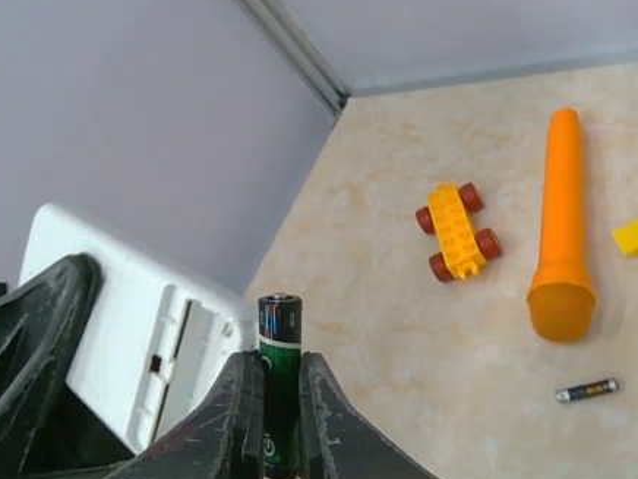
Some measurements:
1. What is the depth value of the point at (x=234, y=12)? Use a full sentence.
The point at (x=234, y=12) appears at a camera distance of 0.807 m.
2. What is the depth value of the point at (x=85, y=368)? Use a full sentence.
The point at (x=85, y=368) appears at a camera distance of 0.196 m.
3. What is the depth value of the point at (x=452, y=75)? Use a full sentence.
The point at (x=452, y=75) appears at a camera distance of 0.777 m.
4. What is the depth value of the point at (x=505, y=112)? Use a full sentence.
The point at (x=505, y=112) appears at a camera distance of 0.681 m.
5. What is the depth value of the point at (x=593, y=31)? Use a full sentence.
The point at (x=593, y=31) appears at a camera distance of 0.645 m.
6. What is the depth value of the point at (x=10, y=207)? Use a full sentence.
The point at (x=10, y=207) appears at a camera distance of 0.628 m.
